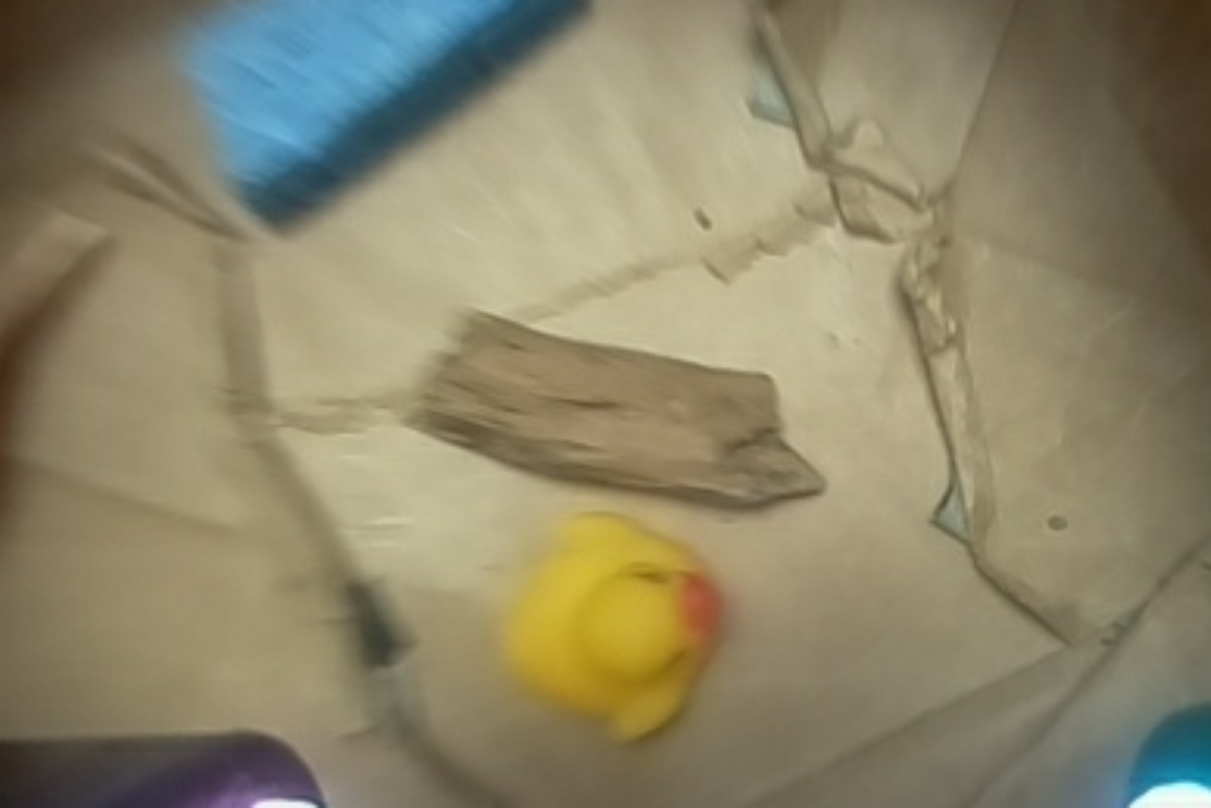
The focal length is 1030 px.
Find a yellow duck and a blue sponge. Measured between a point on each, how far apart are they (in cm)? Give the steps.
Yellow duck: at (613, 625), depth ≈ 15.3 cm
Blue sponge: at (382, 17), depth ≈ 15.9 cm
Offset in the image plane ≈ 10.1 cm
Depth offset = 15.9 − 15.3 = 0.6 cm
Total distance = √(offset in the image plane² + depth offset²) = √(10.1² + 0.6²) = 10.1 cm
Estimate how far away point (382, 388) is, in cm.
17.6
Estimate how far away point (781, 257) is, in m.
0.179
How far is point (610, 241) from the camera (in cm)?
17.9
